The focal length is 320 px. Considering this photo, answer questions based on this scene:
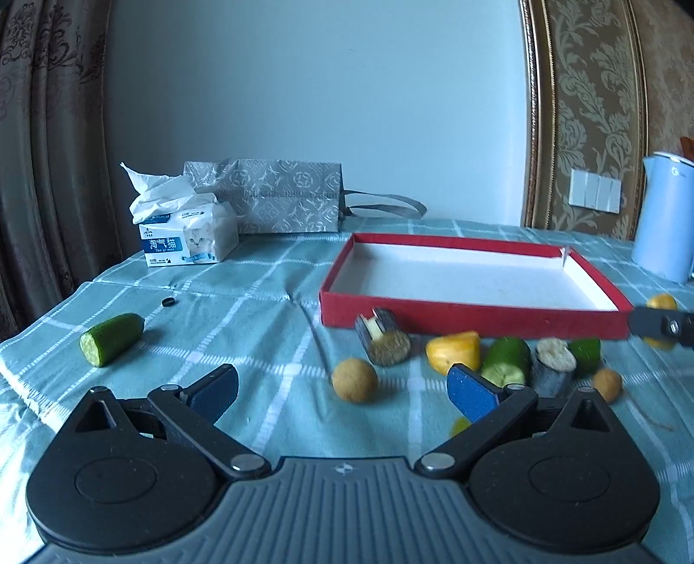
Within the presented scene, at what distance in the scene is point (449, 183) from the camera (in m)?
0.756

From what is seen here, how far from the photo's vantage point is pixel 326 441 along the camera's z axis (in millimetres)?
174

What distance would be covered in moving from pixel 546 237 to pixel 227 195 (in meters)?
0.617

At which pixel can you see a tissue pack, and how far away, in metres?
(186, 239), 0.416 metres

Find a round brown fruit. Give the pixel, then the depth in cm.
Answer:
[353,379], 19.6 cm

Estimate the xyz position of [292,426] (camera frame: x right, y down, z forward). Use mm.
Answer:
(-32, 85, 186)

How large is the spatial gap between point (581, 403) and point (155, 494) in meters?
0.113

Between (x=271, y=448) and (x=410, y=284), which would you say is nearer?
(x=271, y=448)

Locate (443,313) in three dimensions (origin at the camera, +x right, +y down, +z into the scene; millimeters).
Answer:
(81, 20, 256)

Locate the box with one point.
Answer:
(473, 318)

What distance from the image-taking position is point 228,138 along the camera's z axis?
2.572 ft

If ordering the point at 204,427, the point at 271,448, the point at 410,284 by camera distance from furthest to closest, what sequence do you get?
the point at 410,284, the point at 271,448, the point at 204,427

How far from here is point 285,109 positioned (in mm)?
738

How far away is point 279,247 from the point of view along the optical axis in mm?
495

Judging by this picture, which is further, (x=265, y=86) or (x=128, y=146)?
(x=128, y=146)

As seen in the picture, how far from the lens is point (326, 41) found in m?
0.646

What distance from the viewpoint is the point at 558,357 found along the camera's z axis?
189mm

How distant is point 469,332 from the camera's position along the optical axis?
0.260 m

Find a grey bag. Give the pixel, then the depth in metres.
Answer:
[276, 196], 0.529 metres

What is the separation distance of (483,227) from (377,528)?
25.18 inches

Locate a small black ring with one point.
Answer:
(168, 302)

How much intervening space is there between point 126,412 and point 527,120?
821 mm
